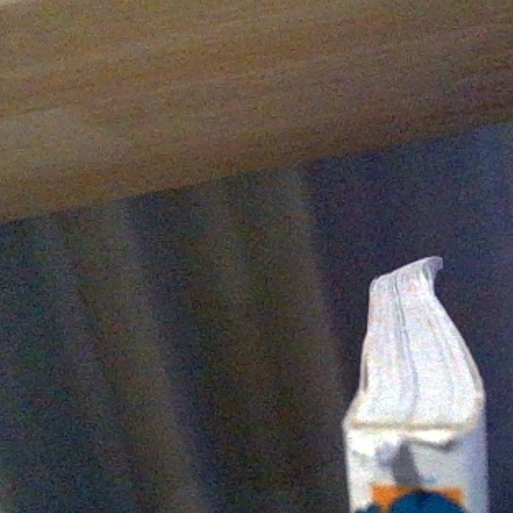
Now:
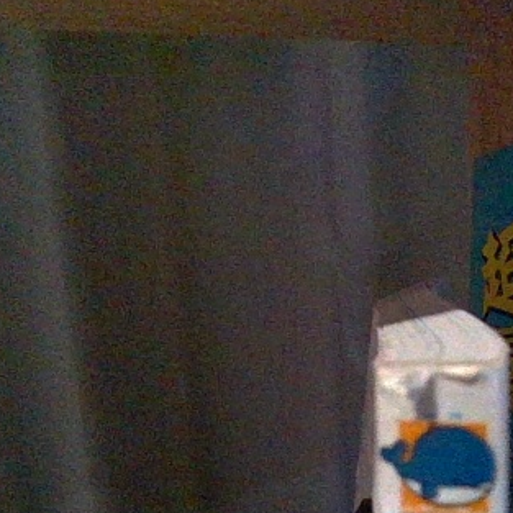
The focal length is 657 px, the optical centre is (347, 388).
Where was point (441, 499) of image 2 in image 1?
moved
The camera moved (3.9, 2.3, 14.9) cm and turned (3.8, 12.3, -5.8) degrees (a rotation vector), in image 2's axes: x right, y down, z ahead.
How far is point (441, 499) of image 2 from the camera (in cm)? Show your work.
Same point in image 1: it moved, so can't triangulate
Estimated depth ≈ 6.2 cm
